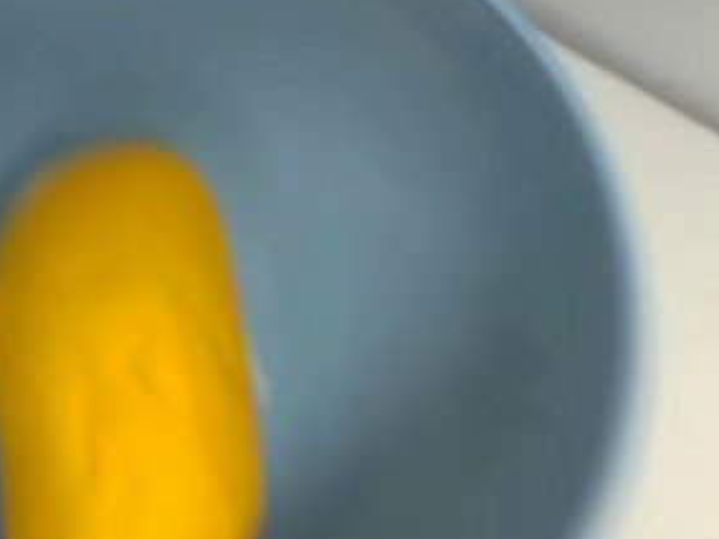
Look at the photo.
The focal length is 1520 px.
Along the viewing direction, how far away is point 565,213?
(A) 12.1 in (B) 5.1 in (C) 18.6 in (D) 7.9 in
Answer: (A) 12.1 in
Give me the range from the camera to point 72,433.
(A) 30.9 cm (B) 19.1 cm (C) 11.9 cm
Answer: (A) 30.9 cm
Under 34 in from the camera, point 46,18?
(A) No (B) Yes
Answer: (B) Yes
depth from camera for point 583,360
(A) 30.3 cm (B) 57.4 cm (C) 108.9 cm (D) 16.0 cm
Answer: (A) 30.3 cm
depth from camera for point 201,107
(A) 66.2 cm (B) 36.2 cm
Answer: (B) 36.2 cm
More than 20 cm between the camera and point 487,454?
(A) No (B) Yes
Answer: (B) Yes
